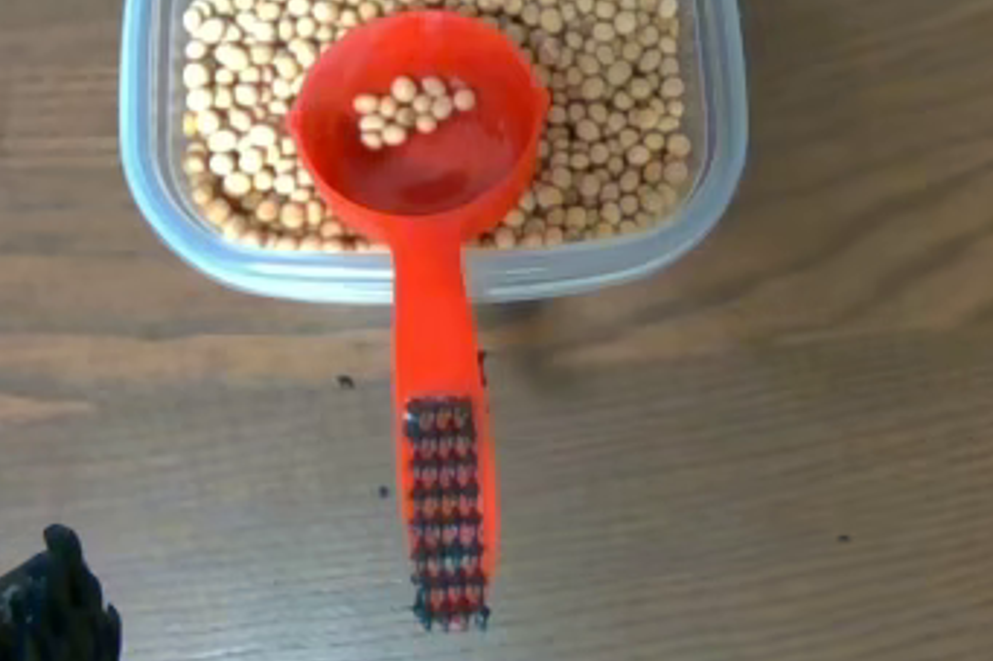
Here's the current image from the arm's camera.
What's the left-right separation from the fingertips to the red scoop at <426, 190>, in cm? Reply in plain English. The left/right displacement of the red scoop at <426, 190> relative to the tool tip is 3.3 cm left.
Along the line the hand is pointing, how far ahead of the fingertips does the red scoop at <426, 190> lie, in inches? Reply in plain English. The along-axis distance from the fingertips to the red scoop at <426, 190> works out to 6.7 in.
